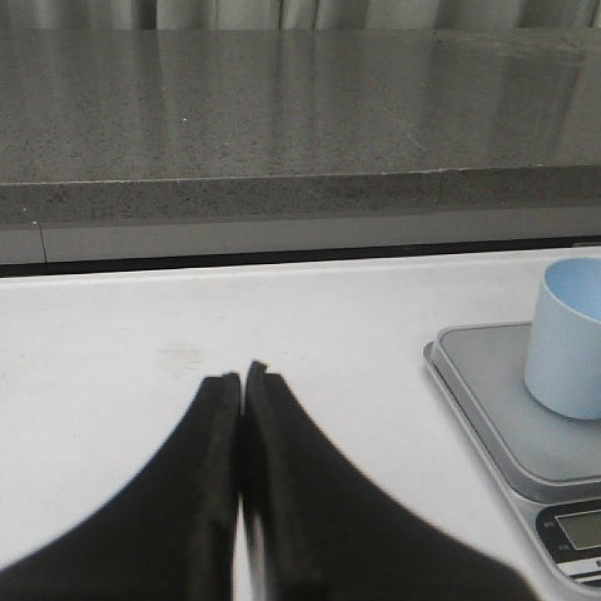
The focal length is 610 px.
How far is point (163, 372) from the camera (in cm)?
47.6
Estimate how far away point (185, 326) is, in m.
0.525
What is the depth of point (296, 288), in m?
0.574
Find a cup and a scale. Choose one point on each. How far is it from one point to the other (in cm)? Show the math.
Cup: at (584, 351), depth ≈ 35.4 cm
Scale: at (567, 475), depth ≈ 35.5 cm
Difference across the image ≈ 7.2 cm
Depth difference = 35.5 - 35.4 = 0.1 cm
Distance = √(difference across the image² + depth difference²) = √(7.2² + 0.1²) = 7.2 cm
